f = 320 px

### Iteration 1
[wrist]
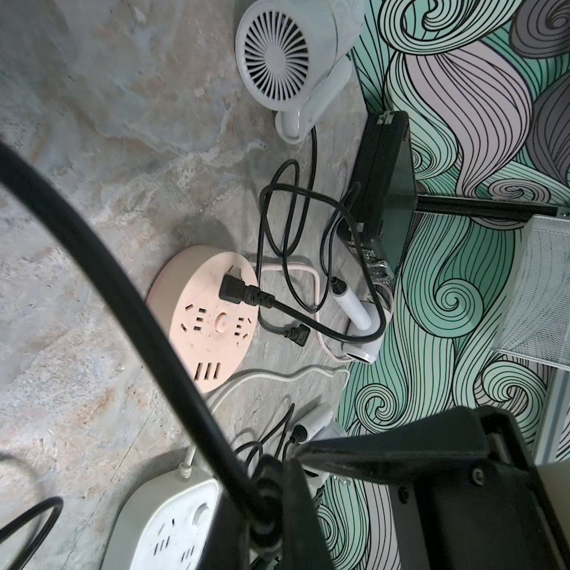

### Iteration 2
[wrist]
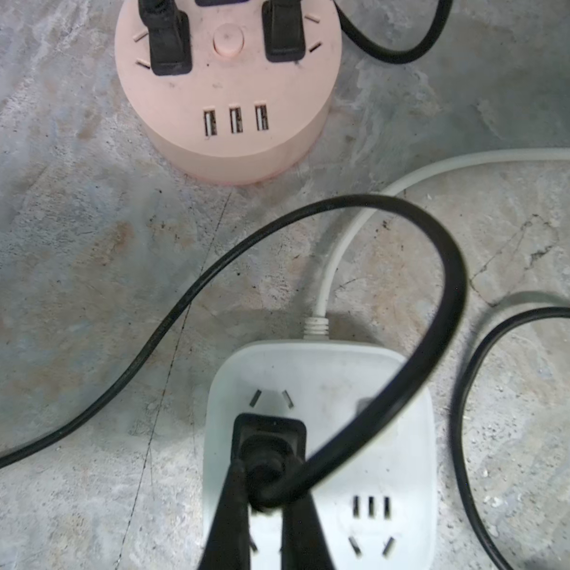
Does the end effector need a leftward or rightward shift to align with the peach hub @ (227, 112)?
left
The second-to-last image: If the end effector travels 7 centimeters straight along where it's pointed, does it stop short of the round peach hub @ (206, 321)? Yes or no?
yes
